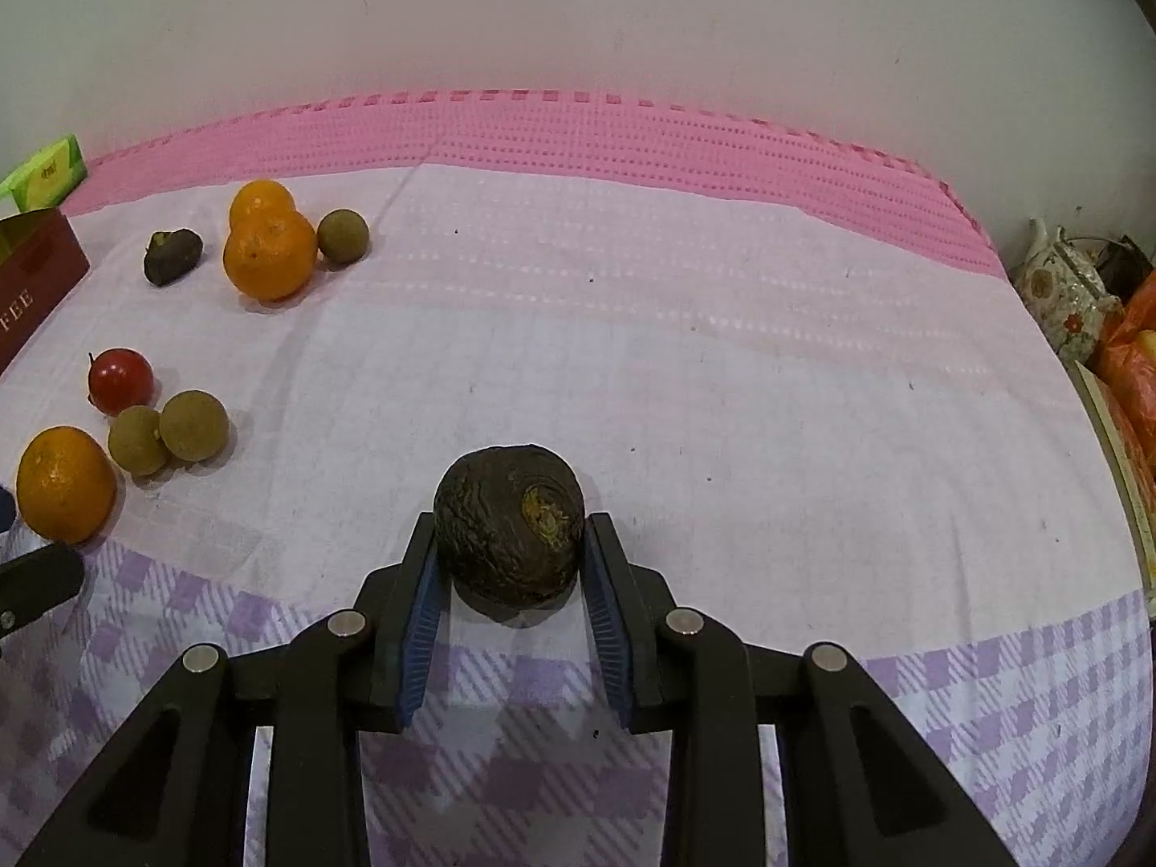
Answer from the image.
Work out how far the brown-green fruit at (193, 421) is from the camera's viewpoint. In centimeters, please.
Roughly 12.8 centimeters from the viewpoint.
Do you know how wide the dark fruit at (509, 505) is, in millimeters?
About 33 millimeters, judging by the image.
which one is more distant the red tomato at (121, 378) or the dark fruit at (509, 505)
The red tomato is further.
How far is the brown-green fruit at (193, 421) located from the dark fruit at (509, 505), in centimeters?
Straight line: 10.1 centimeters.
